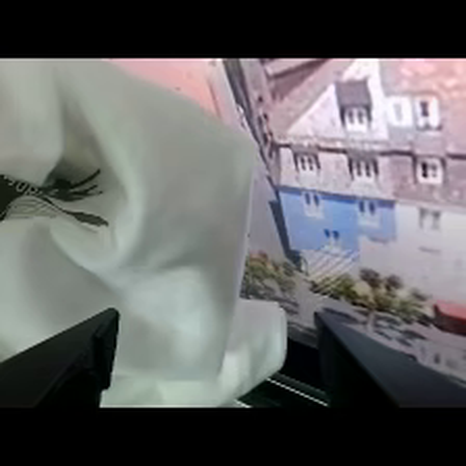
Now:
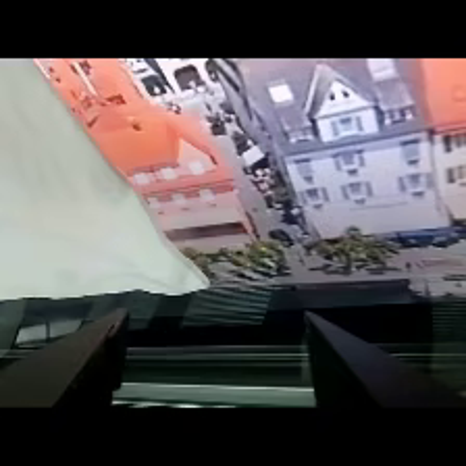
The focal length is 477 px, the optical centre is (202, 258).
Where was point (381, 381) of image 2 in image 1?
on the gripper
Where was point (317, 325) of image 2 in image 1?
on the gripper
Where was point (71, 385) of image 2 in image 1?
on the gripper
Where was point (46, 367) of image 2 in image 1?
on the gripper
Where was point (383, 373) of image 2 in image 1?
on the gripper
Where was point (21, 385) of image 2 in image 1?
on the gripper
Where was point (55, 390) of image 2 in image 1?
on the gripper
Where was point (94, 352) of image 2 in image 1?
on the gripper
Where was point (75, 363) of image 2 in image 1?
on the gripper
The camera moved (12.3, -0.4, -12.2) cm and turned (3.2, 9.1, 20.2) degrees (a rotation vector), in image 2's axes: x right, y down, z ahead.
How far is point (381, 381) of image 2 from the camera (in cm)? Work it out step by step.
Same point in image 1: it moves with the camera, so can't triangulate
Depth ≈ 11.1 cm
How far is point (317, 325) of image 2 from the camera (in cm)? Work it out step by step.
Same point in image 1: it moves with the camera, so can't triangulate
Depth ≈ 15.2 cm
